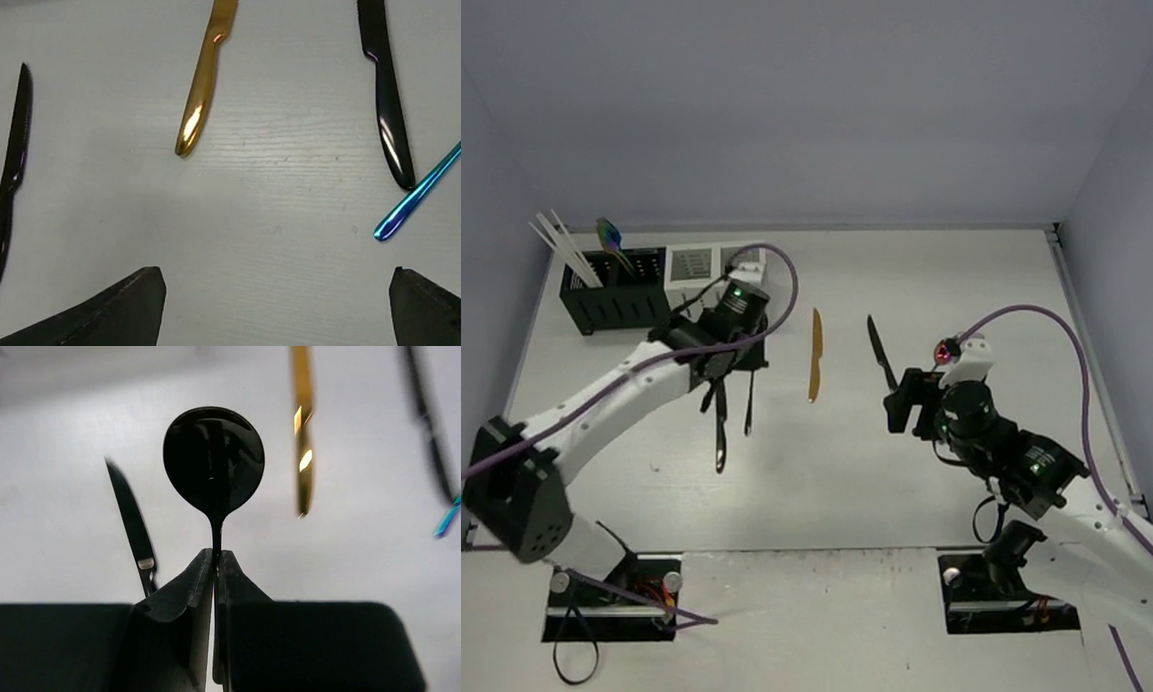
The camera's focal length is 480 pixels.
- Measure the gap from the fingertips to the gold knife near <208, 45>. [millimeters]
- The fingertips are 273 mm from the gold knife near <208, 45>.
